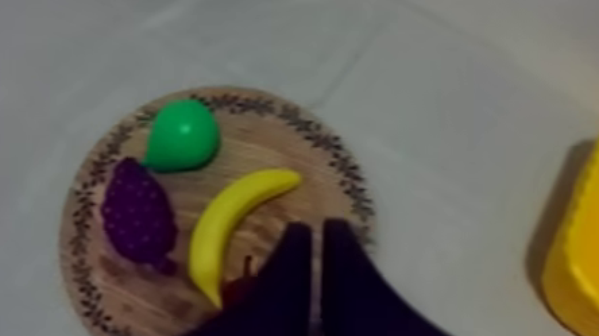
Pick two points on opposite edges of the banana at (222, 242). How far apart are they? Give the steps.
True size ~ 12.6 cm
Endpoints: (195, 285), (270, 169)
Apparent size = sqrt((270 - 195)**2 + (285 - 169)**2) = 138 px
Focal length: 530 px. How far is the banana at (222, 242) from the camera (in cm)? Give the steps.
Depth = focal length * true size / apparent size = 530 * 12.6 / 138 = 48.4 cm
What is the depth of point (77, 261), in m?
0.45
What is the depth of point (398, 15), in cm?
62.4
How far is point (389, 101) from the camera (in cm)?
56.5
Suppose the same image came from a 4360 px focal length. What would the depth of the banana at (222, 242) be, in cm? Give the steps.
Depth = focal length * true size / apparent size = 4360 * 12.6 / 138 = 398.1 cm
